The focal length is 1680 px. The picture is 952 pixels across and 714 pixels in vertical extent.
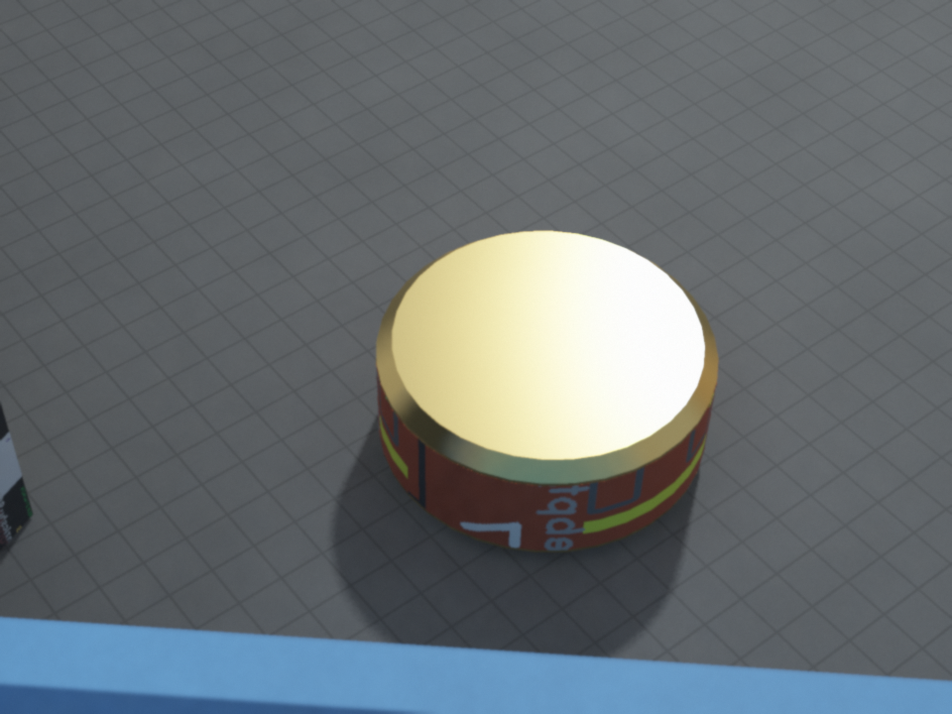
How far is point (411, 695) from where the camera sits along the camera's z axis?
0.624 ft

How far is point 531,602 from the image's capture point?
40.3 centimetres

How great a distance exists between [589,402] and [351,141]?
0.508 feet

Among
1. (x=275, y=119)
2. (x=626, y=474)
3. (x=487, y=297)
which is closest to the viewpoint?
(x=626, y=474)

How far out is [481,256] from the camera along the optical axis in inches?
17.05

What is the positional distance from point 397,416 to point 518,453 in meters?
0.033

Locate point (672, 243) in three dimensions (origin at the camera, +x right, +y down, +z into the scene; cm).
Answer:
(5.7, -3.3, 48.9)

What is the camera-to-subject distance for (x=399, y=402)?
402 millimetres

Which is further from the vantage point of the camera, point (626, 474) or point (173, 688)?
point (626, 474)

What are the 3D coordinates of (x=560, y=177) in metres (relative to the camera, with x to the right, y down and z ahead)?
(0.026, -0.054, 0.508)

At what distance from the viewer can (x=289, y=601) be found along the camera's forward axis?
0.402 metres

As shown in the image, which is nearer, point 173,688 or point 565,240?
point 173,688

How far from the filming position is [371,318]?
0.466m

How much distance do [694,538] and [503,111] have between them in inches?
6.77

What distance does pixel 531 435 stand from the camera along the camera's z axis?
1.288 feet

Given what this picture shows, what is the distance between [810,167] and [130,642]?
360 mm

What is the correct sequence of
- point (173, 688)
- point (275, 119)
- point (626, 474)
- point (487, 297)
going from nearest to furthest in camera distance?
point (173, 688) → point (626, 474) → point (487, 297) → point (275, 119)

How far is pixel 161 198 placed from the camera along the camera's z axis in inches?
19.60

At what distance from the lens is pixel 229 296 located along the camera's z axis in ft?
1.545

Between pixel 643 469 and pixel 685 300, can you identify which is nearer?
pixel 643 469

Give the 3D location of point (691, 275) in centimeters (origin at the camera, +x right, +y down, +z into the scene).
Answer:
(6.2, -2.3, 48.0)

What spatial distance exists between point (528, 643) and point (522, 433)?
0.162 ft
